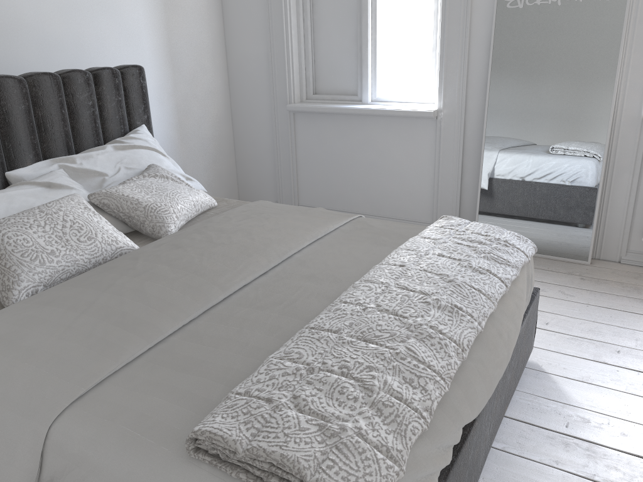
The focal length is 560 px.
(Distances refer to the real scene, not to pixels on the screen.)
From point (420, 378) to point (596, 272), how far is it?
226 cm

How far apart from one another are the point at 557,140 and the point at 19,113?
106 inches

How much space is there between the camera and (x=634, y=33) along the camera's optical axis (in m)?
2.81

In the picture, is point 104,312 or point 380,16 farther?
point 380,16

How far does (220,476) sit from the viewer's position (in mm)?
1020

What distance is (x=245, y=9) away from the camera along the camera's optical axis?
155 inches

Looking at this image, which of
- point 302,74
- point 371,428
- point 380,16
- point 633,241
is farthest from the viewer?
point 302,74

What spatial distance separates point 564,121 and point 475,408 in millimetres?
2236

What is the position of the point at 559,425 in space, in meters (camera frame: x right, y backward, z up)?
(0.81, -1.91, -0.64)

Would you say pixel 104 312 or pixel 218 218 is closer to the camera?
pixel 104 312

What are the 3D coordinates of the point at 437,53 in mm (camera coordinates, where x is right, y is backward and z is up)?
(718, -3430, 1143)

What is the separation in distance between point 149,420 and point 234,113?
134 inches

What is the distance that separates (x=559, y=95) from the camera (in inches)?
120

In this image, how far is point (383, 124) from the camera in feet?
12.1

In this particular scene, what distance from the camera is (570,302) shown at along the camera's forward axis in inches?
108

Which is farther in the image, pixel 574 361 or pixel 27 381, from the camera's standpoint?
pixel 574 361

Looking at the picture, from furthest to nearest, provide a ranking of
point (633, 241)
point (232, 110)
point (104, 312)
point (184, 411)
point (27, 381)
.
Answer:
point (232, 110)
point (633, 241)
point (104, 312)
point (27, 381)
point (184, 411)

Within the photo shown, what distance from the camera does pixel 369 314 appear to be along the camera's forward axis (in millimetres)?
1424

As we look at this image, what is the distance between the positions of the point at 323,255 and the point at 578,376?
1.12 m

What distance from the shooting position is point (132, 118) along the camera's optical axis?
2.88 m

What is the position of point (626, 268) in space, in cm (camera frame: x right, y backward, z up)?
(170, -311, -16)

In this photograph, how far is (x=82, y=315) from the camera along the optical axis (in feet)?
4.97

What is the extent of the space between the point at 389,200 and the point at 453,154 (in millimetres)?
573
